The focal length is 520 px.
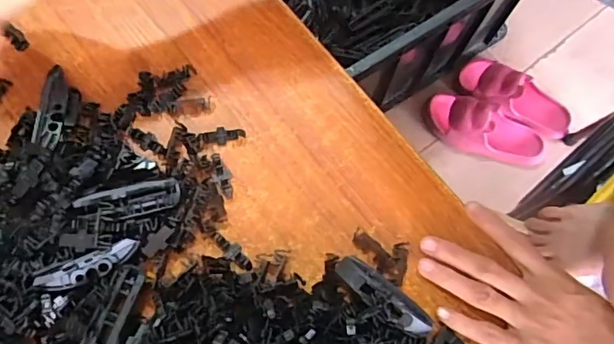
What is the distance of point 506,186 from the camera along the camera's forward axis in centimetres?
101.1

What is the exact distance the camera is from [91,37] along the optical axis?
1.376 ft

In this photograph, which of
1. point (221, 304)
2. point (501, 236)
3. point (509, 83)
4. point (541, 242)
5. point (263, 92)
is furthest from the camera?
point (509, 83)

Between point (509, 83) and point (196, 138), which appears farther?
point (509, 83)

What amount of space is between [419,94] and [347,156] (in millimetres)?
719

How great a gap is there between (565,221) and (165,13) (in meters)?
0.47

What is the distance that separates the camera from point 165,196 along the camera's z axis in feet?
1.20

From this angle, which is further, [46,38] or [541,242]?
[541,242]

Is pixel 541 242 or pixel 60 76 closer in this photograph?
pixel 60 76

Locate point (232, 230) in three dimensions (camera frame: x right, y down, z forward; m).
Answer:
(-0.055, 0.043, 0.378)

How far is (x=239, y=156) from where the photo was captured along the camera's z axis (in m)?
0.39

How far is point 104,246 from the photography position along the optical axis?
1.135ft

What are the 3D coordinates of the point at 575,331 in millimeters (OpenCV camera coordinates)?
(176, 105, 338)

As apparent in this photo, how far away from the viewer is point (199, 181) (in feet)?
1.25

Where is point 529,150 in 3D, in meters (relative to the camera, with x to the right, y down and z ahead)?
(0.435, -0.043, 1.011)

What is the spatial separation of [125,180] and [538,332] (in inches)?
12.07

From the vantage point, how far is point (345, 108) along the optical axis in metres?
0.41

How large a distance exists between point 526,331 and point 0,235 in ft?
1.17

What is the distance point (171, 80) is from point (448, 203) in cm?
23.3

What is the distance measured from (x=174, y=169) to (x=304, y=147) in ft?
0.33

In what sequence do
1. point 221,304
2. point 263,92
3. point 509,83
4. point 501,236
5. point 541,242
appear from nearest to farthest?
point 221,304, point 501,236, point 263,92, point 541,242, point 509,83

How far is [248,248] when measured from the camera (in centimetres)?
37.4

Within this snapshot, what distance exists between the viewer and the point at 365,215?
0.38 metres
